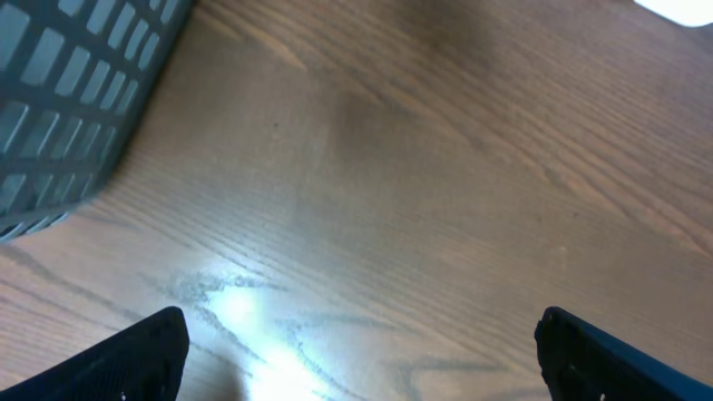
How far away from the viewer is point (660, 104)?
1.182 ft

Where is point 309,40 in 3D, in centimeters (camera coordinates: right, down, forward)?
(-4.3, -14.1, 31.5)

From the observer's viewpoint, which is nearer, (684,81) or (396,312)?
(396,312)

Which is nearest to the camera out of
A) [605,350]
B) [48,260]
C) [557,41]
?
[605,350]

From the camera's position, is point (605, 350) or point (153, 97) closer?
point (605, 350)

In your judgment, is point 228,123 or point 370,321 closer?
point 228,123

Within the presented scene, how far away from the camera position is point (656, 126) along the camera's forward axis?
36.1 cm

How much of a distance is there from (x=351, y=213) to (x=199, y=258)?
0.449 feet

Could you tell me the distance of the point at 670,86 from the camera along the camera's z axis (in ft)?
1.18

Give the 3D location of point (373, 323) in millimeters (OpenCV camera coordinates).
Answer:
(14, 112, 333)

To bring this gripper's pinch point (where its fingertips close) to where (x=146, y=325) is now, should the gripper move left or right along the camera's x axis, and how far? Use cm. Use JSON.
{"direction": "left", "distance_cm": 4.6}

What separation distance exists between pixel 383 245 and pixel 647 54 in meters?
0.33

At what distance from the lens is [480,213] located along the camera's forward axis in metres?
0.34

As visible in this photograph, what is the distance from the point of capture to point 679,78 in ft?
1.19

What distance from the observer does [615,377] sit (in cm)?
6.7

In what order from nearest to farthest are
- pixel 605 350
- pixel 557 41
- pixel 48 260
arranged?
pixel 605 350, pixel 48 260, pixel 557 41

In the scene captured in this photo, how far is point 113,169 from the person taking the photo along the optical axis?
29.5 centimetres

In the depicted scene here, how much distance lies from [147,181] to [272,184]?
0.10 meters

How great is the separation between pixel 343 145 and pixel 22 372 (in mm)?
327

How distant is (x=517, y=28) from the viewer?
1.108 feet

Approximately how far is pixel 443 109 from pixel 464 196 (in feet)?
0.27

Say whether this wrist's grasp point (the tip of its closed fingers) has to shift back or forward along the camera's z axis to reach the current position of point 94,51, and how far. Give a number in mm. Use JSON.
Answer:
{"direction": "forward", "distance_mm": 97}

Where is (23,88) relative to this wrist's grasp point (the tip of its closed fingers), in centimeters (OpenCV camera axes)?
(-14.7, -8.4, 6.4)

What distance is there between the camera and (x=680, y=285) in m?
0.37

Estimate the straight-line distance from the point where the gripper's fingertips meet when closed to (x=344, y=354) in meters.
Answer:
0.26

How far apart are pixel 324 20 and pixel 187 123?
0.15m

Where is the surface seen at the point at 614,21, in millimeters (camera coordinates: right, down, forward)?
(250, -176, 350)
